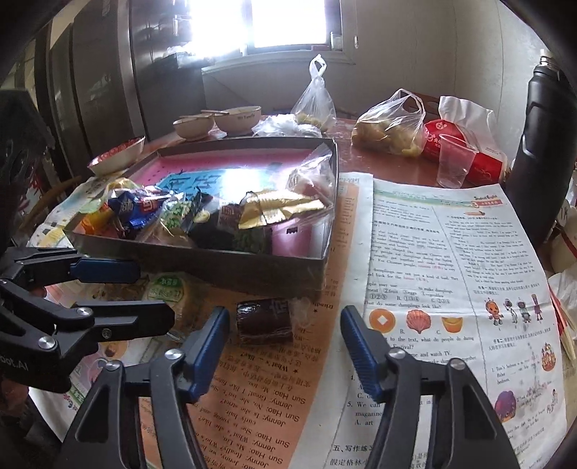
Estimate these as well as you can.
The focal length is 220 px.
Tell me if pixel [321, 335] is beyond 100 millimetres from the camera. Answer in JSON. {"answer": true}
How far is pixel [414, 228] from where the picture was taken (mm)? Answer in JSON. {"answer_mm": 193}
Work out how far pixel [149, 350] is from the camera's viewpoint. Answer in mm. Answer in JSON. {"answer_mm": 117}
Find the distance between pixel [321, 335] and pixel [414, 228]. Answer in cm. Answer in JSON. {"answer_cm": 14.6}
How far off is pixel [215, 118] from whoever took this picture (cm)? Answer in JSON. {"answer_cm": 41.9}
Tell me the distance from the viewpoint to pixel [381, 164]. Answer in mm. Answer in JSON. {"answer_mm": 308}
